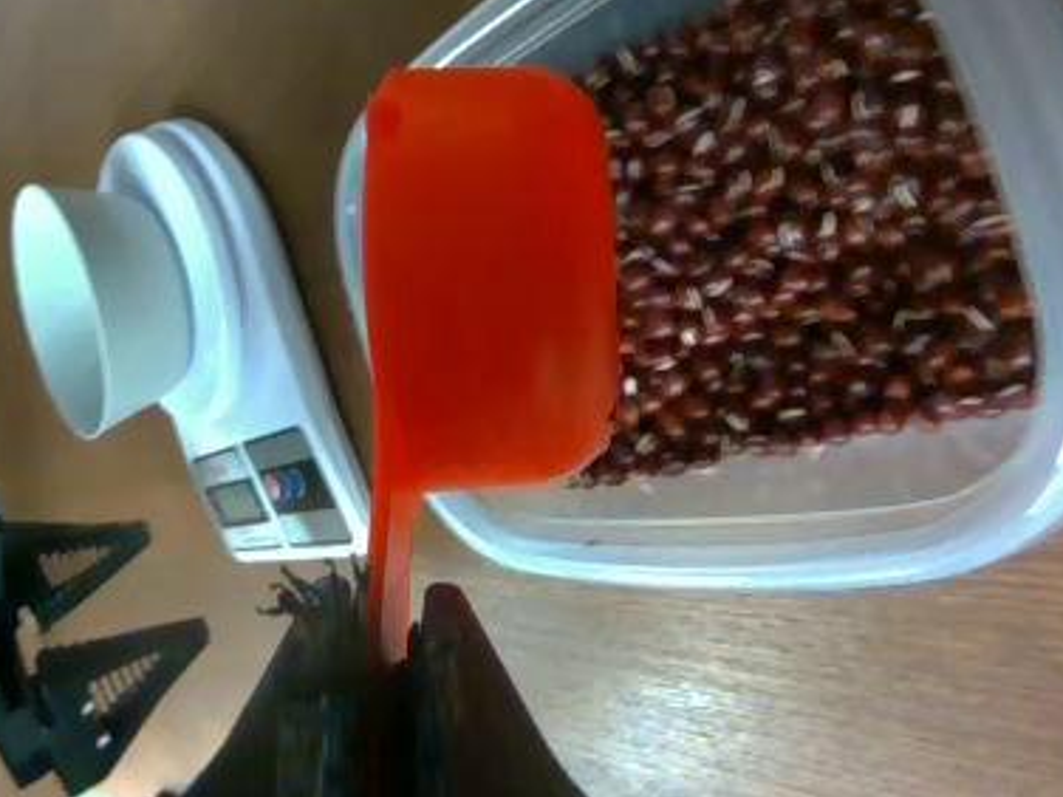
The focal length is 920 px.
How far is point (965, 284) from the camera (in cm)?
15.9
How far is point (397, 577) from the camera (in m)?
0.087
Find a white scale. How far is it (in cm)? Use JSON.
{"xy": [278, 476], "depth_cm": 43.0}
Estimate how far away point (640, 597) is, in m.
0.286
